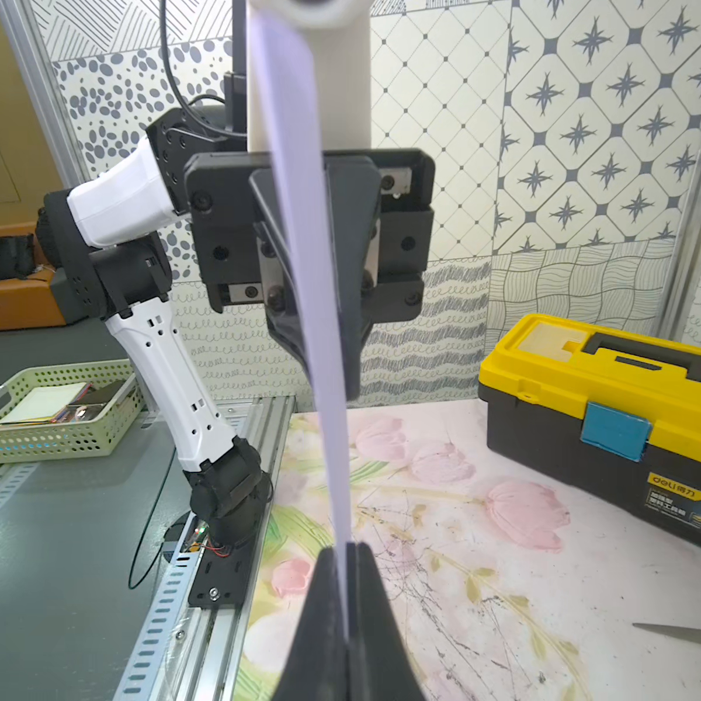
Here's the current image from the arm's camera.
> Estimate the camera's range to the paper at <281, 83>. Round it.
6 centimeters
> Could you tell me how far to the left or right the paper at <281, 83> is from the fingers? Round it.
left by 1 centimeter
> Work out whether, in its camera frame, the gripper shifts up or down to point straight at the paper at <281, 83>.
up
